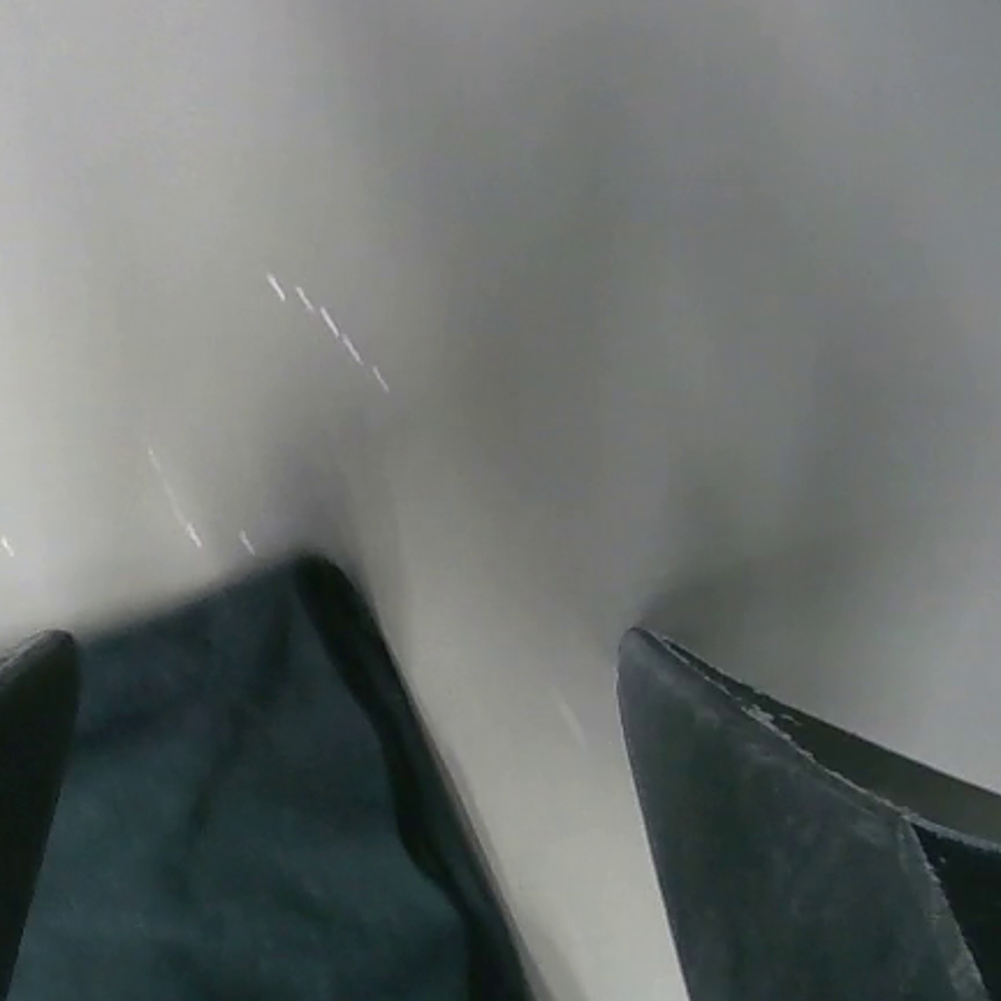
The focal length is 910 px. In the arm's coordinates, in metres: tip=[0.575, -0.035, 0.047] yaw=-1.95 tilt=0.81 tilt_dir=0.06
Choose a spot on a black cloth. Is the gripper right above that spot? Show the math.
Black cloth: at (265, 900)
Where the gripper would land: (395, 620)
Gap right in the picture ~ -0.029 m
Gap up in the picture ~ -0.063 m
Picture right, in the arm's axes = (cos(yaw), sin(yaw)) = (cos(-1.95), sin(-1.95)) = (-0.370, -0.929)
Picture up, in the arm's axes = (-sin(yaw), cos(yaw)) = (0.929, -0.370)
Move = gap right * picture right + gap up * picture up = -0.029 * (-0.370, -0.929) + (-0.063) * (0.929, -0.370) = (-0.048, 0.050) m
Target = tip + move = (0.575, -0.035) + (-0.048, 0.050) = (0.527, 0.015) m
Distance to move = sqrt((-0.048)**2 + 0.050**2) = 0.069 m
Lined up (within 0.02 m)? 0.069 >= 0.02, so no
